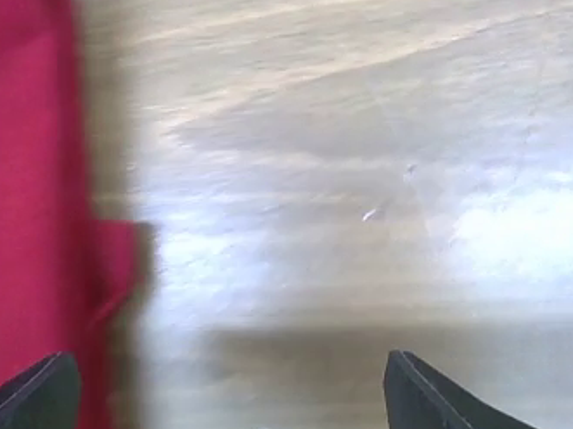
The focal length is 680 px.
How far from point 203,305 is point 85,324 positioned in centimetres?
3.5

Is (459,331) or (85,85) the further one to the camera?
(85,85)

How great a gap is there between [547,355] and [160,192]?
122 millimetres

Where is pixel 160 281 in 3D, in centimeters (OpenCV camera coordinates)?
(-3.9, 2.1, 20.7)

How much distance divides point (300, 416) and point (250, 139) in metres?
0.083

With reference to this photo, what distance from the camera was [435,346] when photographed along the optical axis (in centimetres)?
19.3

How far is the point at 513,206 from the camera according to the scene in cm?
19.2

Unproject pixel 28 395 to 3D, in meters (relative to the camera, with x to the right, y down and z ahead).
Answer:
(-0.045, 0.031, 0.114)

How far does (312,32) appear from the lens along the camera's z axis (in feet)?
0.667

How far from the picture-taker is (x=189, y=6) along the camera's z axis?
8.25 inches

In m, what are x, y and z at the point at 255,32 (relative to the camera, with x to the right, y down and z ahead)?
(-0.009, -0.053, 0.206)

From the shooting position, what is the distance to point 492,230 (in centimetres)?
19.2

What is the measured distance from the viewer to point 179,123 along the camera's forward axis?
0.683ft

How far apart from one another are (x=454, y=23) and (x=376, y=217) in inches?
2.28

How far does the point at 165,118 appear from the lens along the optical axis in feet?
0.685

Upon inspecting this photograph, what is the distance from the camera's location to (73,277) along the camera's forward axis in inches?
7.82

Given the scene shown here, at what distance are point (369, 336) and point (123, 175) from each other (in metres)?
0.089

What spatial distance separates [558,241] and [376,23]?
0.261ft

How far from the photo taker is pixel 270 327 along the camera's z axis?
7.89 inches
